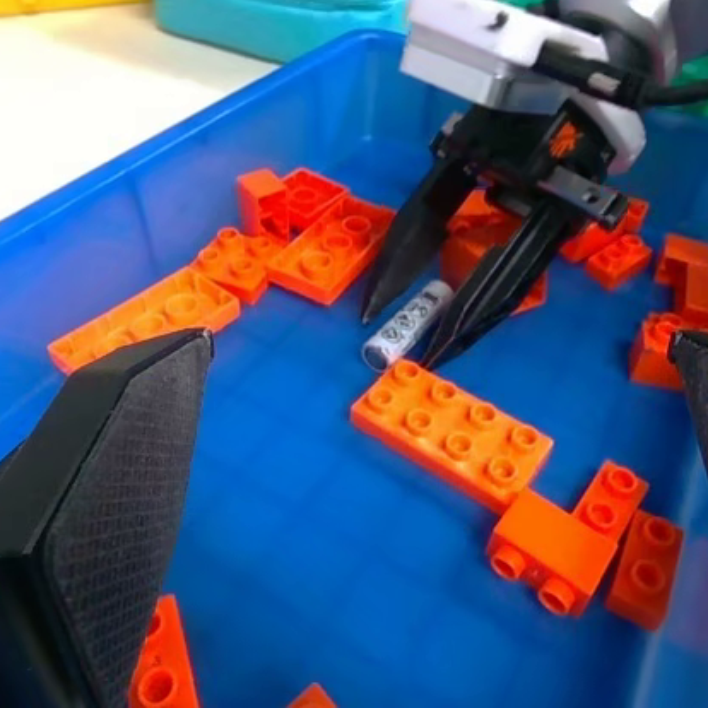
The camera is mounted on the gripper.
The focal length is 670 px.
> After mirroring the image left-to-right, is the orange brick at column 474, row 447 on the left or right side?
Left
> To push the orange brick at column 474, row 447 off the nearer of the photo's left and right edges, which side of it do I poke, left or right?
Left
